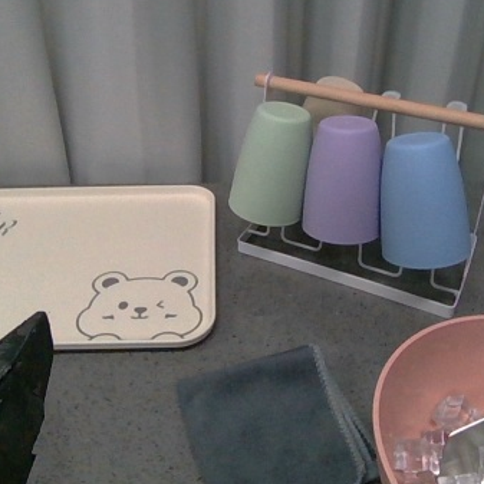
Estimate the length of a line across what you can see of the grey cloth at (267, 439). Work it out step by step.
Real size ≈ 12.2 cm
Edges: (195, 459), (355, 415)
Apparent size = √((355 − 195)² + (459 − 415)²) = 166 px
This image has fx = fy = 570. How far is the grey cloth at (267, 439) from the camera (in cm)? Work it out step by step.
Depth = focal length × real size / apparent size = 570 × 12.2 / 166 = 41.9 cm
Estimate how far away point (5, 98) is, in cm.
70.2
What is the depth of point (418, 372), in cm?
38.3
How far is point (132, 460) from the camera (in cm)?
41.1
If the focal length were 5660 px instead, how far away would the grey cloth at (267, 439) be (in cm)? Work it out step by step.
Depth = focal length × real size / apparent size = 5660 × 12.2 / 166 = 416.0 cm
